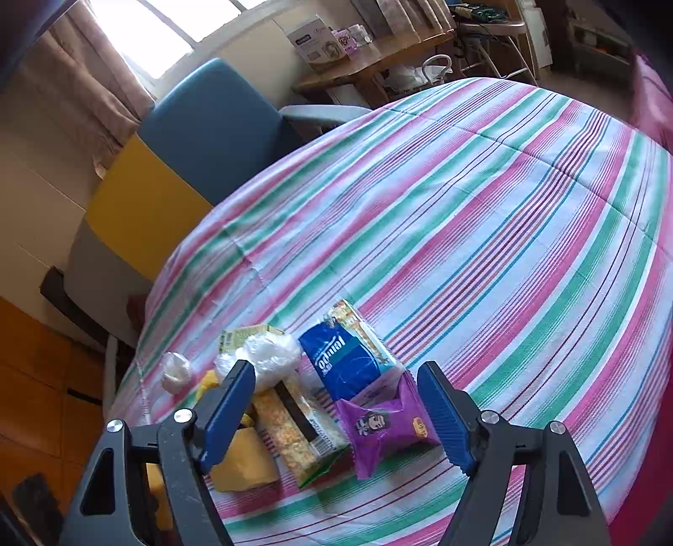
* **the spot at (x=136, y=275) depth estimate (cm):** 75.6
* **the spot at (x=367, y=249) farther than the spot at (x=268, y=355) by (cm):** 5.7
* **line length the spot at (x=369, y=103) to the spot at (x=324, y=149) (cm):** 46.8
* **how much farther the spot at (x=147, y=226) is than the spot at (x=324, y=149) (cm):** 33.2
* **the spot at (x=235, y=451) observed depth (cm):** 17.3
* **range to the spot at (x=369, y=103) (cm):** 63.2
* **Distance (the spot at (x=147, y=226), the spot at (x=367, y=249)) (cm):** 82.4
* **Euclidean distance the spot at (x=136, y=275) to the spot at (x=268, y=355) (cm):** 90.0
